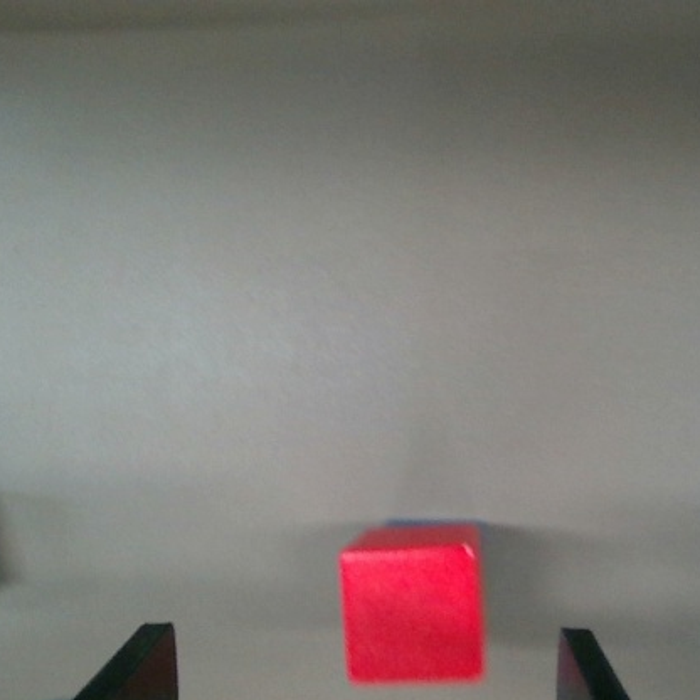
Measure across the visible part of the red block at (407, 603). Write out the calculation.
True span ≈ 5.5 cm
Endpoints: (341, 606), (484, 601)
Span in pixels = √((484 − 341)² + (606 − 601)²) = 143 px
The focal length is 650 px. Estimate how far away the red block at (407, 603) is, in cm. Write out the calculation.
Distance = focal length × true span ÷ span in pixels = 650 × 5.5 ÷ 143 = 25.0 cm
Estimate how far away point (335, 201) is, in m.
0.344
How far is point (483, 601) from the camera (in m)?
0.329
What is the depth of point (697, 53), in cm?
32.1
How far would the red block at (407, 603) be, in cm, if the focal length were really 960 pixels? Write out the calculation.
Distance = focal length × true span ÷ span in pixels = 960 × 5.5 ÷ 143 = 36.9 cm
